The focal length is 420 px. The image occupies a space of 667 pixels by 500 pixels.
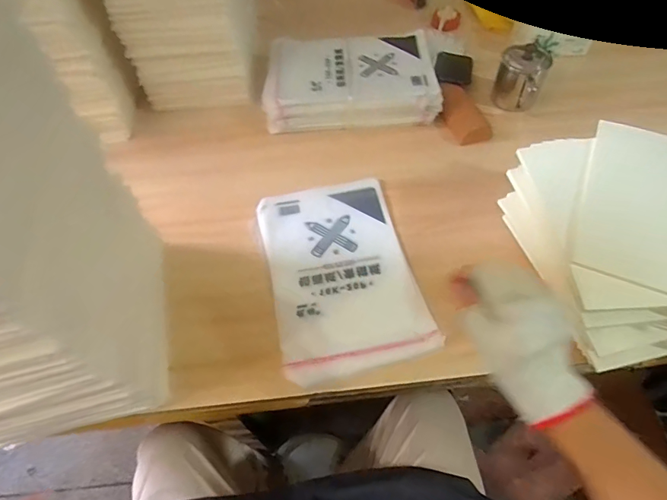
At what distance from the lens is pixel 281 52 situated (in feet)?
2.725

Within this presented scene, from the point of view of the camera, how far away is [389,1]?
1.037 m

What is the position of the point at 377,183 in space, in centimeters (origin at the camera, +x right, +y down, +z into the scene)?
(7.6, -11.5, 72.9)

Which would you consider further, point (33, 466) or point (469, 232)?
point (33, 466)

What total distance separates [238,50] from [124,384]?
24.23 inches

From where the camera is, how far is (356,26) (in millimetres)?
991

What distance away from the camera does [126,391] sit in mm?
428

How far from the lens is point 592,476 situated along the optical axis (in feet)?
1.037

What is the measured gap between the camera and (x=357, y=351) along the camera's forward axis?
0.563 m

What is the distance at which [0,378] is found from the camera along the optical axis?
311 mm

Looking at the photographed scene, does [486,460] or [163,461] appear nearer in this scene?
[163,461]

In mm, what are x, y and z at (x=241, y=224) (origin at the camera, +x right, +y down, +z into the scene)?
(-151, -42, 693)

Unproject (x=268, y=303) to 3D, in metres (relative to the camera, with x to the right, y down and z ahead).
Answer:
(-0.096, 0.078, 0.618)

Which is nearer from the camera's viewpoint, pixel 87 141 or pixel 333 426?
pixel 87 141

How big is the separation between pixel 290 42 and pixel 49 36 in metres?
0.424

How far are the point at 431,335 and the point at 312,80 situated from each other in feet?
1.700

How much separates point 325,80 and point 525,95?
37.0cm

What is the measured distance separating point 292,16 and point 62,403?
909mm

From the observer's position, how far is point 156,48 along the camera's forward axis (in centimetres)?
71.9

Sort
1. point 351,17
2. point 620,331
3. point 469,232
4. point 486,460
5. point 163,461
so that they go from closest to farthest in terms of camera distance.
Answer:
1. point 620,331
2. point 163,461
3. point 469,232
4. point 351,17
5. point 486,460

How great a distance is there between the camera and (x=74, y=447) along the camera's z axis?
4.041 ft

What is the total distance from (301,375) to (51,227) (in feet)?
1.112

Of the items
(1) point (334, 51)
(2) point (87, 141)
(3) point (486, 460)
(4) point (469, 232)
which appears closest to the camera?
(2) point (87, 141)
